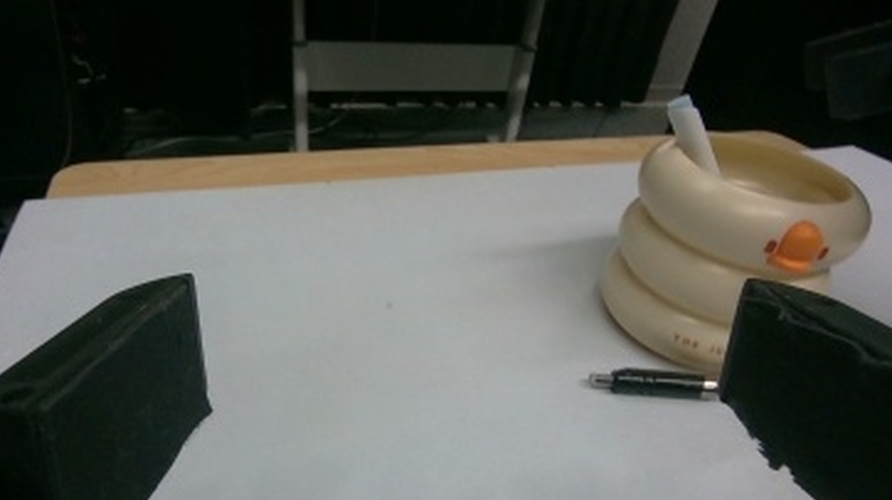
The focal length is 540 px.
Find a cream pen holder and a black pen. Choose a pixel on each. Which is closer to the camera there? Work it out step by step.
Cream pen holder: at (772, 220), depth ≈ 22.5 cm
Black pen: at (632, 380), depth ≈ 26.0 cm
Depths: 22.5 < 26.0
Closer: cream pen holder
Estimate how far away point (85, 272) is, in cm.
29.5
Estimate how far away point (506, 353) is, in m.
0.28
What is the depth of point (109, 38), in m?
1.64
